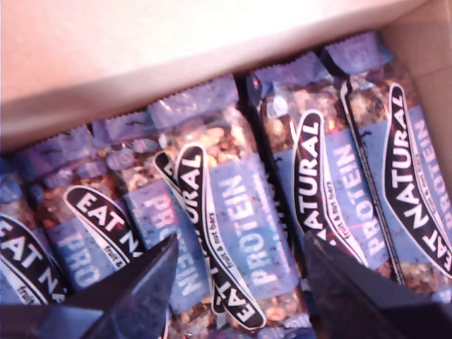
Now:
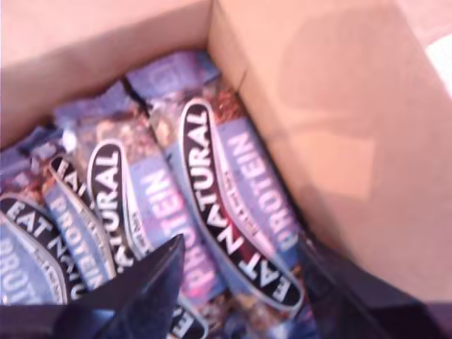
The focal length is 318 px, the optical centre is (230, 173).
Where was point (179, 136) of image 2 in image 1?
[386, 115]
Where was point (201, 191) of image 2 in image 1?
[398, 170]
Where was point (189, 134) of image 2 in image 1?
[395, 115]
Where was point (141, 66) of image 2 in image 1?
[335, 40]
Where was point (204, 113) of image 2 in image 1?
[400, 97]
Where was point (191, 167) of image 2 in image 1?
[393, 146]
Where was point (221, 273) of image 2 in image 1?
[395, 244]
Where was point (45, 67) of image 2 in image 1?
[299, 31]
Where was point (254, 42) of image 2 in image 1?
out of view
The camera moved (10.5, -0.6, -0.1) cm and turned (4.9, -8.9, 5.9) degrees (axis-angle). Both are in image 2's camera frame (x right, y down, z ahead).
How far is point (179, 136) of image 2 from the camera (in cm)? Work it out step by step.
Same point in image 1: (386, 115)
Lens distortion: small
Corrected for the turn = (386, 115) rotated by (-4.9, 8.9, -5.9) degrees = (444, 119)
Shift in x = 444 - 179 = 265 px
Pixels from centre = 444 - 230 = 214 px
Depth = (focal length × move right - pixels from centre × move ahead) / shift = (318 × 10.5 - 214 × (-0.1)) / 265 = (3339 - (-21.4)) / 265 = 3360.4 / 265 = 12.7 cm
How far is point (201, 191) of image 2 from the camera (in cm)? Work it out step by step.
Same point in image 1: (398, 170)
Lens distortion: small
Corrected for the turn = (398, 170) rotated by (-4.9, 8.9, -5.9) degrees = (468, 177)
Shift in x = 468 - 201 = 267 px
Pixels from centre = 468 - 230 = 238 px
Depth = (focal length × move right - pixels from centre × move ahead) / shift = (318 × 10.5 - 238 × (-0.1)) / 267 = (3339 - (-23.8)) / 267 = 3362.8 / 267 = 12.6 cm
